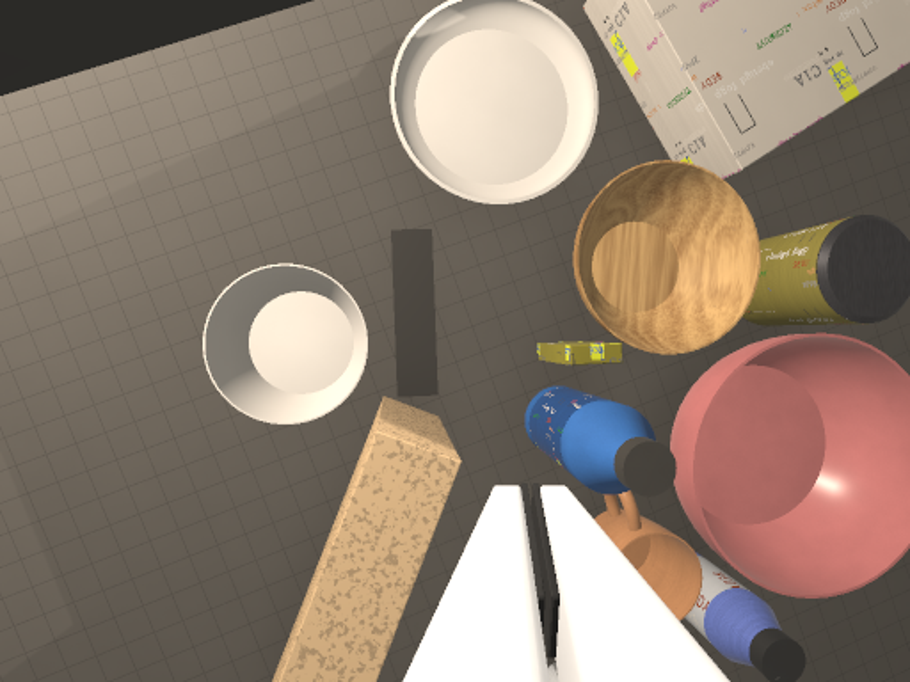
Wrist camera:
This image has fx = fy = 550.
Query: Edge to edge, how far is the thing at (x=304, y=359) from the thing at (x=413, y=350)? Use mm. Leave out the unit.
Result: 30
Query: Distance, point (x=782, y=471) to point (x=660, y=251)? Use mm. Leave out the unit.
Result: 222
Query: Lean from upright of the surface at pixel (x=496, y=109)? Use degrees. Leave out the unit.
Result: 90
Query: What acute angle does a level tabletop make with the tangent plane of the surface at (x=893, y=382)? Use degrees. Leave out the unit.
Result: 86
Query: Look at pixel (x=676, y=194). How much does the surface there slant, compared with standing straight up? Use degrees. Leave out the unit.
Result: 31
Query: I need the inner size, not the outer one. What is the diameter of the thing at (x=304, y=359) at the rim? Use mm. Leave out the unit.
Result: 107
